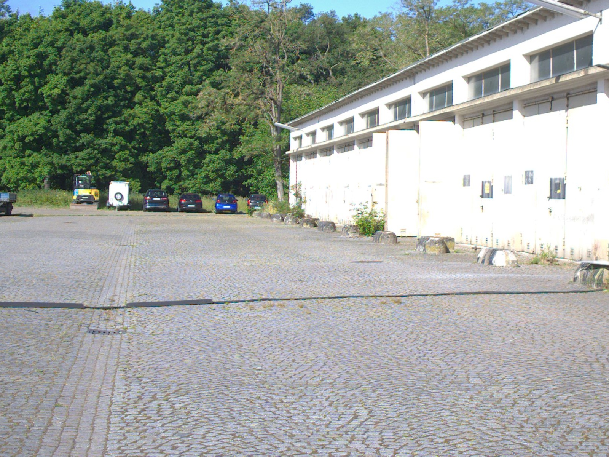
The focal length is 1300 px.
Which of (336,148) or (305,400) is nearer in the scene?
(305,400)

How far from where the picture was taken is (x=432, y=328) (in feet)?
48.6

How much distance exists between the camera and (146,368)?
11.8 meters

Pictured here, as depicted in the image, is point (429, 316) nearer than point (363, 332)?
No

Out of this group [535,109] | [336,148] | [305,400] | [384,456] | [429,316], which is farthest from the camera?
[336,148]

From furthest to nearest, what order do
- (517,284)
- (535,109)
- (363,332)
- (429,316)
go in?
(535,109), (517,284), (429,316), (363,332)

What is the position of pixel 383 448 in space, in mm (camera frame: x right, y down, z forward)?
(480, 1329, 7931)

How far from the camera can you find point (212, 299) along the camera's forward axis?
19050 millimetres

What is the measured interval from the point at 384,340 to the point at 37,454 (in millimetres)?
6435

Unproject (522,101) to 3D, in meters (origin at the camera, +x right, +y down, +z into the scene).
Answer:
(5.43, -3.15, 32.51)

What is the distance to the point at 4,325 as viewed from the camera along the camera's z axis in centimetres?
1507

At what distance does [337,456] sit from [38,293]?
12340 mm

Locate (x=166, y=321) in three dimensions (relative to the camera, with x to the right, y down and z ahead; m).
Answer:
(-1.71, 1.14, 16.20)

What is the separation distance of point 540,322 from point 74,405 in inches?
284

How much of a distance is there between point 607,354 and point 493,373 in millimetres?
1740

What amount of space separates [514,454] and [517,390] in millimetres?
2512

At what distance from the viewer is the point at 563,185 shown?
29.6 m

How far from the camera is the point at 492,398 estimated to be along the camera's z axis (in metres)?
9.74

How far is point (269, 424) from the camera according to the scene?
8.81 metres

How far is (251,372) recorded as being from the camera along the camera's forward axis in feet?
37.2

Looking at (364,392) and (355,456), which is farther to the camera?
(364,392)

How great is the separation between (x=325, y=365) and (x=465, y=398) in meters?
2.28

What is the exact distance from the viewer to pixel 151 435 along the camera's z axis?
8.35 metres
